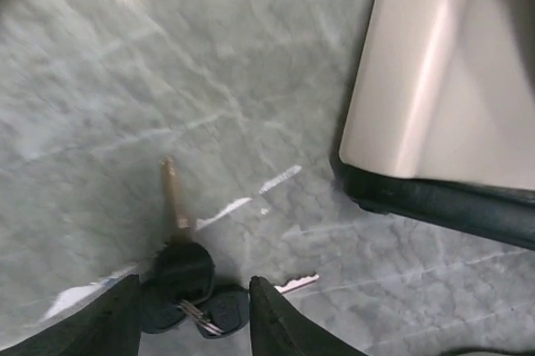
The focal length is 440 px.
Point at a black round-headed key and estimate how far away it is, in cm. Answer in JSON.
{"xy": [227, 309], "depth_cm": 16.9}
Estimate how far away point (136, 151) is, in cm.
14.7
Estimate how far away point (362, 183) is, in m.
0.15
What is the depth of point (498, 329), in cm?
22.5
